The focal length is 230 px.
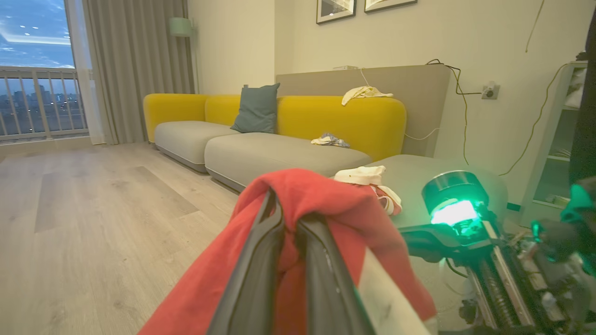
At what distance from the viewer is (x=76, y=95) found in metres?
2.79

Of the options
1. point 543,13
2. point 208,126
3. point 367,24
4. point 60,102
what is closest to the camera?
point 543,13

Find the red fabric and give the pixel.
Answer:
(335, 199)

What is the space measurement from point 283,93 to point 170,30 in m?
2.32

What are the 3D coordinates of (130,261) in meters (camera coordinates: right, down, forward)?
(-0.670, 0.408, 0.899)

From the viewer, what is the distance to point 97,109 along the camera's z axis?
9.411 ft

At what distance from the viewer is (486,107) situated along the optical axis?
1.38 m

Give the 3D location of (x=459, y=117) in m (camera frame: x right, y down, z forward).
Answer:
(1.077, -0.283, 1.471)

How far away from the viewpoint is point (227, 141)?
5.298 ft

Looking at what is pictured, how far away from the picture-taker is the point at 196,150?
1819 mm

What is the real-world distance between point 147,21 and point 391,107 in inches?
137.32

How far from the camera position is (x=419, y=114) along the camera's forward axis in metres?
1.45

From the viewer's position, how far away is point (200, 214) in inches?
50.64

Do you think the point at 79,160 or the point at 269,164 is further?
the point at 79,160

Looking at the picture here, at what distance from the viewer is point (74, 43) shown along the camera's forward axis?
8.576ft

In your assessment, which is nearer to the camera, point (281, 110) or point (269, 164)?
point (269, 164)

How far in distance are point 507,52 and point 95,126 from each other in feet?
13.72

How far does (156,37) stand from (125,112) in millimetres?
1151
